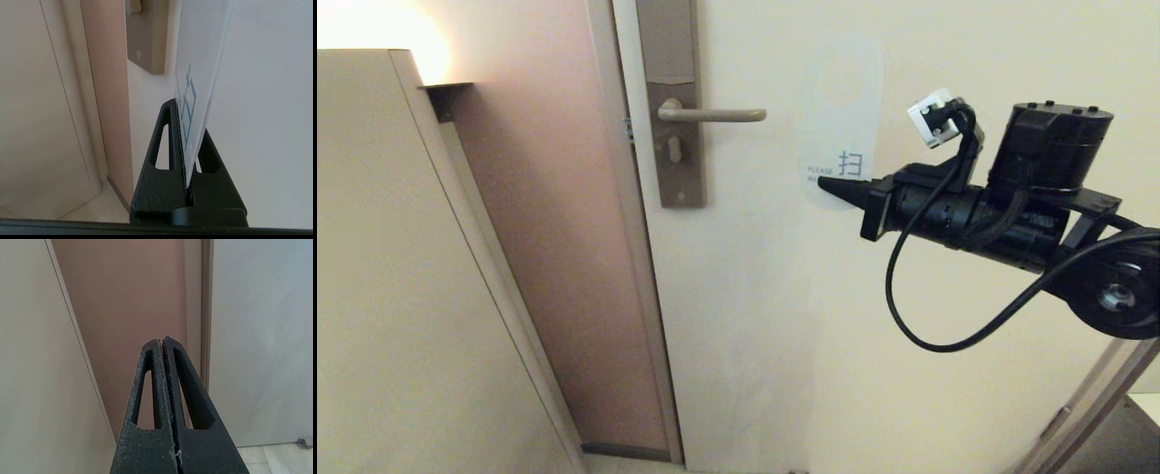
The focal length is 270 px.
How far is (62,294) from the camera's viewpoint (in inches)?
20.15

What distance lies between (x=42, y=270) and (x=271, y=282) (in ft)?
1.449

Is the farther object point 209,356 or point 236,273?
point 209,356

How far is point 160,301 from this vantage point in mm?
631

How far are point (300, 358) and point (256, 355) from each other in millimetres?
108

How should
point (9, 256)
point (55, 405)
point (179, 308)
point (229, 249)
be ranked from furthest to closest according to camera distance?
1. point (179, 308)
2. point (229, 249)
3. point (55, 405)
4. point (9, 256)

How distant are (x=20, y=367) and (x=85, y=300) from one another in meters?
0.326

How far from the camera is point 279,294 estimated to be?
572mm

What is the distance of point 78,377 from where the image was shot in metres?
0.559

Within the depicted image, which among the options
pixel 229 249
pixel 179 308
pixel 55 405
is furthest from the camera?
pixel 179 308

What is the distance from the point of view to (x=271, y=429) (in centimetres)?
81.6

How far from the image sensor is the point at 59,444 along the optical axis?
43.6cm

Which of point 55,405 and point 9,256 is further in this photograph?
point 55,405

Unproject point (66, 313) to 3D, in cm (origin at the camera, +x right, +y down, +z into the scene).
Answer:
(-18.2, -8.7, 52.6)

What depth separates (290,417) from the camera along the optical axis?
0.784 meters

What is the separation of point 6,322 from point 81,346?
28.2 centimetres

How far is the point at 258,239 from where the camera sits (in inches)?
20.11

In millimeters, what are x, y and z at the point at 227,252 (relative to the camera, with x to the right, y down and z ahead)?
(136, -200, 525)

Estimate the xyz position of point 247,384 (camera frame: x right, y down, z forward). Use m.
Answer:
(0.238, 0.074, 0.717)

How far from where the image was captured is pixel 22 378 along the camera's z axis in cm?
34.5

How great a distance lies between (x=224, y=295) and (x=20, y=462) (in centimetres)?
48.3

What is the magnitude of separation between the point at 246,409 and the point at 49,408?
559 millimetres

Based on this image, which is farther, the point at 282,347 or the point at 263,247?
the point at 282,347
